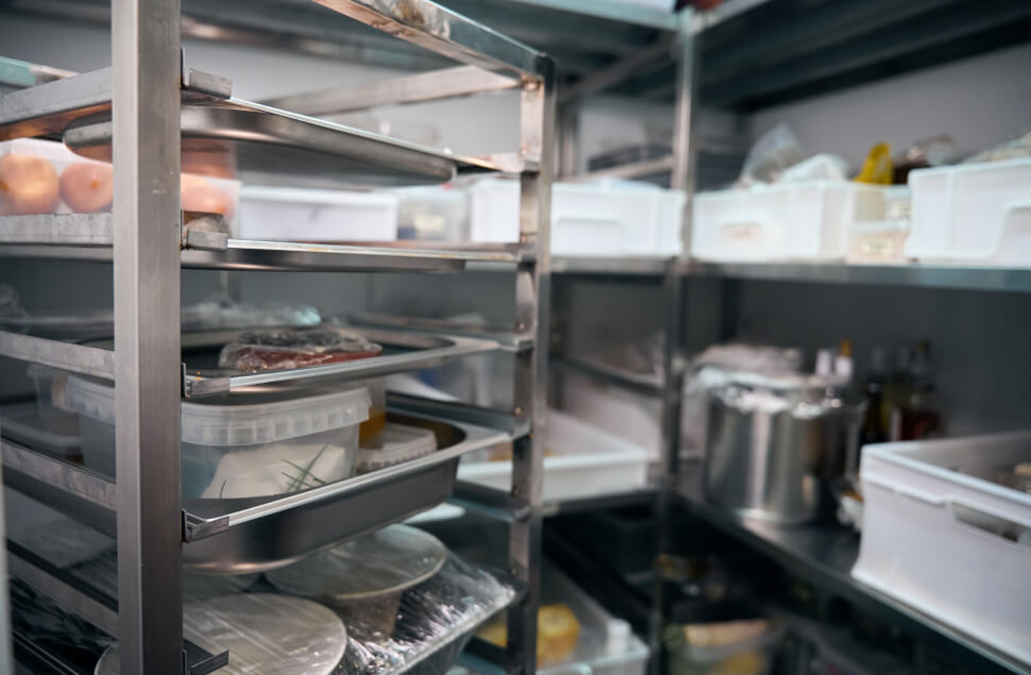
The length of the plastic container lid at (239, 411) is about 266 millimetres.
